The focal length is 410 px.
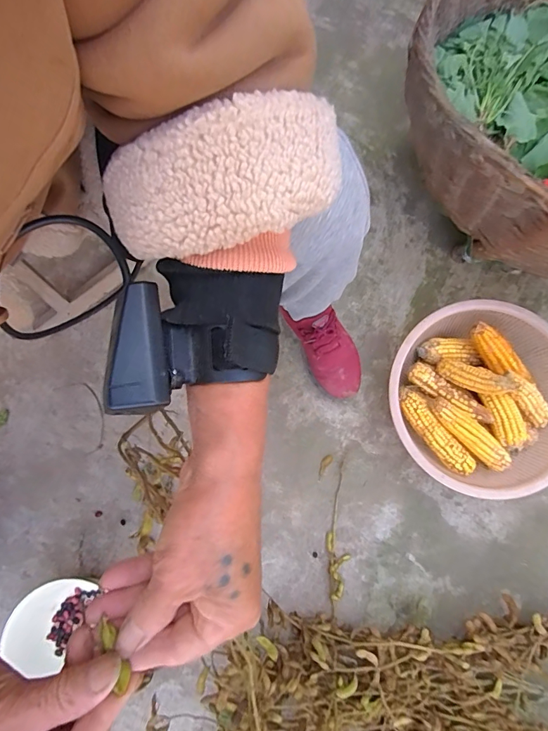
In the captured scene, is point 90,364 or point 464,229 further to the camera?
point 90,364

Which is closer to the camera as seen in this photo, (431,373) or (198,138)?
(198,138)

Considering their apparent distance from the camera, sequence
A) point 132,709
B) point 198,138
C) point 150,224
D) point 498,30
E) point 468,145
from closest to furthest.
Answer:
point 198,138 < point 150,224 < point 468,145 < point 498,30 < point 132,709

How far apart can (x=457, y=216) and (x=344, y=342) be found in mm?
255

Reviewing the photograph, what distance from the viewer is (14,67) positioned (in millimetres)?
121

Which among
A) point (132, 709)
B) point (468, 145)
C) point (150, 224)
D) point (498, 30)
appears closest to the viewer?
point (150, 224)

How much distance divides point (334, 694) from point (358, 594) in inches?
5.24

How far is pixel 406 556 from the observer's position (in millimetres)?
669

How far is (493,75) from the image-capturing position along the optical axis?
0.564 m

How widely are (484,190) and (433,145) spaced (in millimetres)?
88

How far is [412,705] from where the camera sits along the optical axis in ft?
1.964

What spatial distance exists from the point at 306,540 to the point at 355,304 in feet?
1.335

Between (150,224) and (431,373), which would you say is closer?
(150,224)

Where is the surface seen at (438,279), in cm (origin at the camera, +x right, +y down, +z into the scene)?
(29.3, -15.4, 72.3)

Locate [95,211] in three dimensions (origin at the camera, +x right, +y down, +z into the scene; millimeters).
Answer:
(-148, -128, 329)

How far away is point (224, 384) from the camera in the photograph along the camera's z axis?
20.8cm

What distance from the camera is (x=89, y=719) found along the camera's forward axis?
0.659 feet

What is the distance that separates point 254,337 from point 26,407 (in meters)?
0.648

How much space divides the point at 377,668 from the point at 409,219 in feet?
2.327

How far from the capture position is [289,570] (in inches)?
26.30

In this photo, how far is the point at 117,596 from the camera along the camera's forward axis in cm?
23.0

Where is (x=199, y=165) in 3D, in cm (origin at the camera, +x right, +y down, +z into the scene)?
(-3.3, -8.8, 17.5)

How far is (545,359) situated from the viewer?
649 mm
